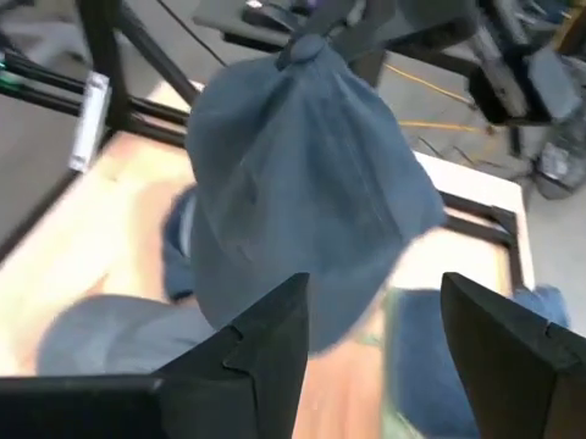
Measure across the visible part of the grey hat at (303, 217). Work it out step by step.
Physical span ≈ 14.1 cm
Endpoints: (193, 108), (377, 291)
Apparent span = √((377 - 193)² + (291 - 108)²) = 260 px
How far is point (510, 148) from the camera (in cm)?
246.4
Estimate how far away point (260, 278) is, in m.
0.22
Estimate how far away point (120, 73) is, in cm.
61.1
